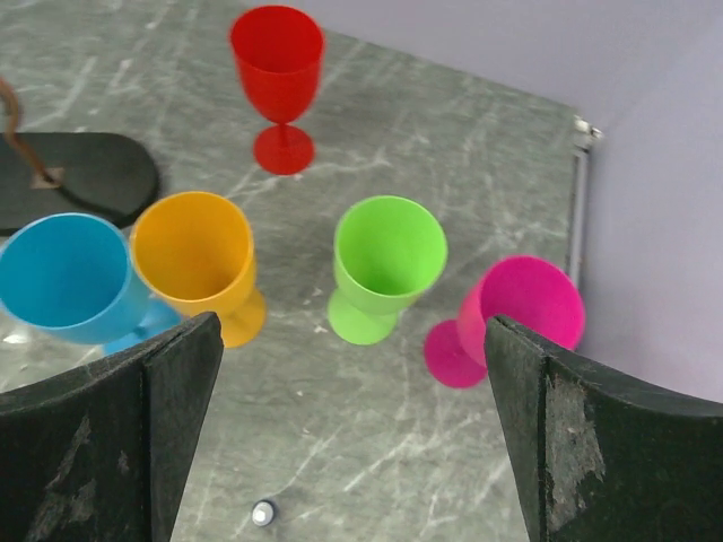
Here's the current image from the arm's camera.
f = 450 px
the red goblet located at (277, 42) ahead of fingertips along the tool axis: 14.3 in
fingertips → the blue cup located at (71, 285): 12.1 in
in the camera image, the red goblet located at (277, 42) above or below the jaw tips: above
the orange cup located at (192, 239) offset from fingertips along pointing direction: 6.5 in
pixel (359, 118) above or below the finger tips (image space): above
